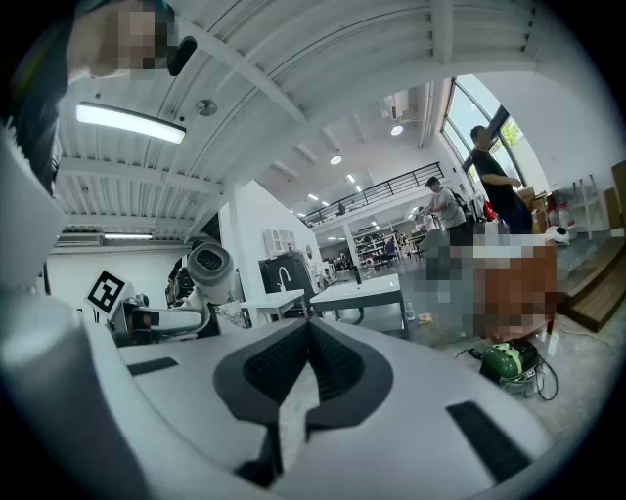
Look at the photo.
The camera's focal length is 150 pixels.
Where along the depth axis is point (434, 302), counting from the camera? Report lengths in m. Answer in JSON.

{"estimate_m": 1.301}

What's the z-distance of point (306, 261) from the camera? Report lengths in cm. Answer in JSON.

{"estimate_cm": 244.7}

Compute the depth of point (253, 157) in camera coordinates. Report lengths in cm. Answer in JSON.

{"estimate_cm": 184.4}

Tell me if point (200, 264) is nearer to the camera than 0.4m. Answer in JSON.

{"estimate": true}

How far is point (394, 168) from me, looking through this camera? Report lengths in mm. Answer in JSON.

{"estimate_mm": 5930}

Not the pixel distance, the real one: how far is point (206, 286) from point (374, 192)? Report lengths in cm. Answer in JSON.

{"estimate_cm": 754.3}

